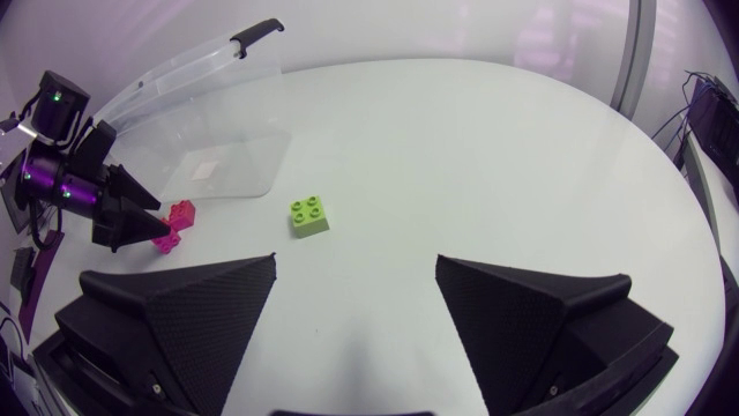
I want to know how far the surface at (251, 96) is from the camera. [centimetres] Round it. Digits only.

26

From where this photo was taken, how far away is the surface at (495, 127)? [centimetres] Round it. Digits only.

34

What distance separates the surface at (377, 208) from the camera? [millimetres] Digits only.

268

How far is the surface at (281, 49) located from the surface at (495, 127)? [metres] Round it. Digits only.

0.56

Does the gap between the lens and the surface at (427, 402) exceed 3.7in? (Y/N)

Y

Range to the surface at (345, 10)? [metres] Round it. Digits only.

0.52

